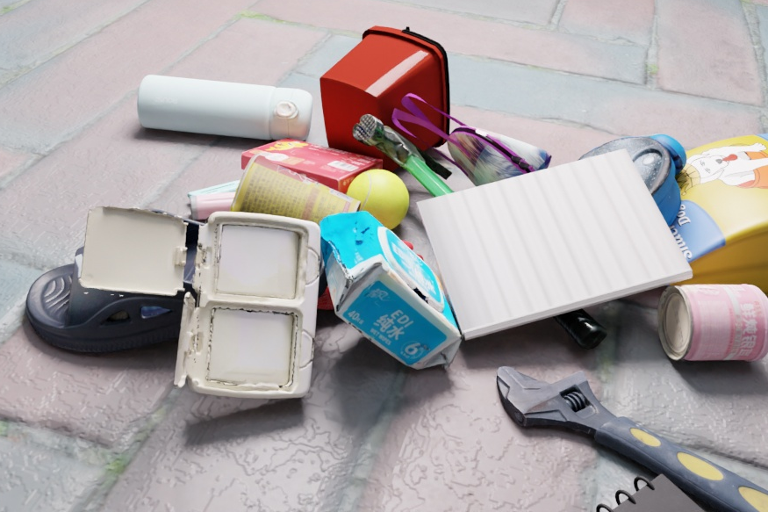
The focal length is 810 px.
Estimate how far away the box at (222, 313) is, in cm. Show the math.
Opposite edges: (79, 281), (320, 281)
True size parallel to the image plane: about 17.9 cm
Size in the image = 320 - 79 = 241 px
Depth = focal length * true size / size in the image = 810 * 17.9 / 241 = 60.2 cm
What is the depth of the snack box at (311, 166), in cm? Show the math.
Opposite edges: (240, 162), (382, 167)
True size parallel to the image plane: about 15.7 cm
Size in the image = sqrt((382 - 240)^2 + (167 - 162)^2) = 142 px
Depth = focal length * true size / size in the image = 810 * 15.7 / 142 = 89.6 cm
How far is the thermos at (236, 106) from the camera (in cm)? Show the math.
Opposite edges: (136, 100), (311, 117)
True size parallel to the image plane: about 21.3 cm
Size in the image = sqrt((311 - 136)^2 + (117 - 100)^2) = 176 px
Depth = focal length * true size / size in the image = 810 * 21.3 / 176 = 98.0 cm
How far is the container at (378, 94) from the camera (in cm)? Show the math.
Opposite edges: (387, 27), (387, 169)
True size parallel to the image plane: about 17.0 cm
Size in the image = 169 - 27 = 142 px
Depth = focal length * true size / size in the image = 810 * 17.0 / 142 = 97.0 cm
